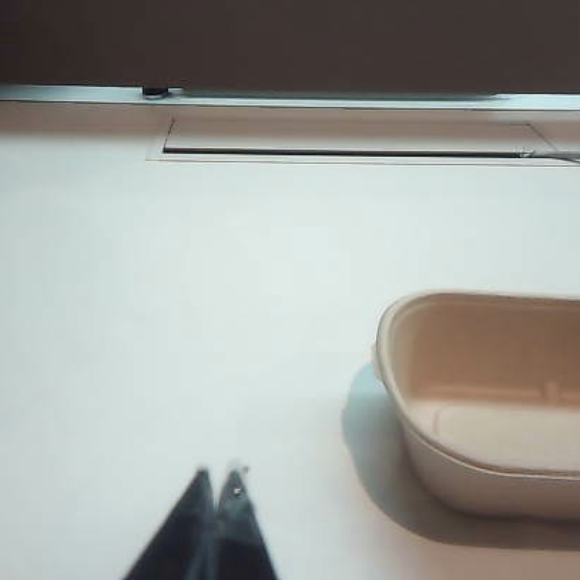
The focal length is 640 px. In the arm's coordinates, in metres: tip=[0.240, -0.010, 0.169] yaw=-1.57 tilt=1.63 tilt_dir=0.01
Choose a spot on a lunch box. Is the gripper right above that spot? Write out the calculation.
Lunch box: pixel (556, 401)
Where the gripper would land: below the image
Error right in the image ≈ 0.150 m
Error up in the image ≈ 0.194 m
Image right, in the arm's axes = (cos(yaw), sin(yaw)) = (cos(-1.57), sin(-1.57)) = (0.001, -1.000)
Image up, in the arm's axes = (-sin(yaw), cos(yaw)) = (1.000, 0.001)
Move = error right · image right + error up · image up = 0.150 · (0.001, -1.000) + 0.194 · (1.000, 0.001) = (0.194, -0.150) m
Target = tip + move = (0.240, -0.010) + (0.194, -0.150) = (0.434, -0.160) m
Distance to move = √(0.194² + (-0.150)²) = 0.245 m
Lined up (within 0.02 m)? 0.245 ≥ 0.02, so no
